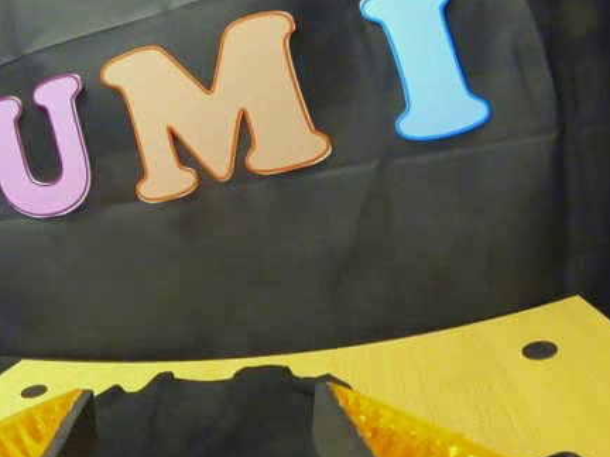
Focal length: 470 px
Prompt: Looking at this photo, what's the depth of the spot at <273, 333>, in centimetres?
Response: The depth is 80.9cm.

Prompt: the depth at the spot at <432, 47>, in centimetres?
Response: Close to 71.5cm.

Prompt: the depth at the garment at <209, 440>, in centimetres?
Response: The camera is 44.9cm from the garment at <209, 440>.

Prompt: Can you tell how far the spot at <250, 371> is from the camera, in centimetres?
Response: Around 62.6cm.

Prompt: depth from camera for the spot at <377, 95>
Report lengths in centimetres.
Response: The depth is 73.4cm.

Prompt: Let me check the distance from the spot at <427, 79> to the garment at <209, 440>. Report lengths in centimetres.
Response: About 67.3cm apart.

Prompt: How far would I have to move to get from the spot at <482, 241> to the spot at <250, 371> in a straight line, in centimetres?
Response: 44.4cm

